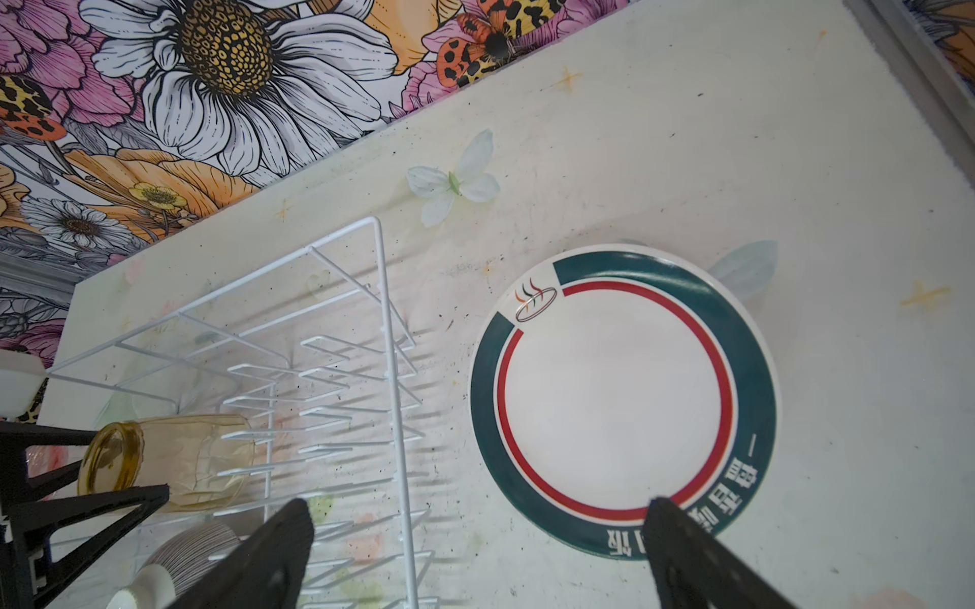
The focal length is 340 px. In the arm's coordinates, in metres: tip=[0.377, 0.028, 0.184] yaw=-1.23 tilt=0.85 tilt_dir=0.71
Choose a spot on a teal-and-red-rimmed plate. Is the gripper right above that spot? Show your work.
Teal-and-red-rimmed plate: pixel (622, 401)
Spot straight below the gripper: (560, 471)
Offset right in the picture ≈ 0.043 m
Offset up in the picture ≈ 0.041 m
Picture right, in the arm's axes = (cos(yaw), sin(yaw)) = (cos(-1.23), sin(-1.23)) = (0.334, -0.942)
Picture up, in the arm's axes = (-sin(yaw), cos(yaw)) = (0.942, 0.334)
Move = offset right × picture right + offset up × picture up = 0.043 × (0.334, -0.942) + 0.041 × (0.942, 0.334) = (0.053, -0.027) m
Goal = tip + move = (0.377, 0.028) + (0.053, -0.027) = (0.430, 0.001) m
Length of the move = √(0.053² + (-0.027)²) = 0.059 m
Lined up (within 0.02 m)? 0.059 ≥ 0.02, so no
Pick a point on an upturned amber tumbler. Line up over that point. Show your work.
Upturned amber tumbler: pixel (174, 458)
Spot straight below the gripper: (560, 471)
Offset right in the picture ≈ -0.297 m
Offset up in the picture ≈ 0.007 m
Picture right, in the arm's axes = (cos(yaw), sin(yaw)) = (cos(-1.23), sin(-1.23)) = (0.334, -0.942)
Picture up, in the arm's axes = (-sin(yaw), cos(yaw)) = (0.942, 0.334)
Move = offset right × picture right + offset up × picture up = -0.297 × (0.334, -0.942) + 0.007 × (0.942, 0.334) = (-0.093, 0.282) m
Goal = tip + move = (0.377, 0.028) + (-0.093, 0.282) = (0.284, 0.310) m
Length of the move = √((-0.093)² + 0.282²) = 0.297 m
Already lined up (within 0.02 m)? 0.297 ≥ 0.02, so no
